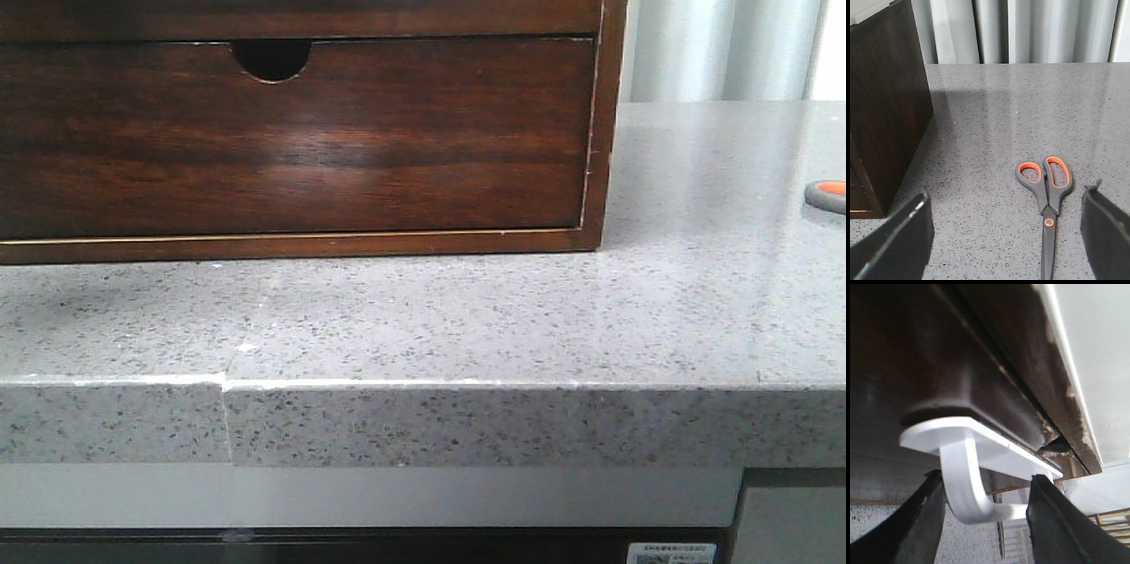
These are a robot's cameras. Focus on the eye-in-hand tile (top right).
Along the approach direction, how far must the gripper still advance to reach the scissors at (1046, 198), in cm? 20.5cm from the fingertips.
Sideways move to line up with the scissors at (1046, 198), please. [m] My estimate is 0.051m right.
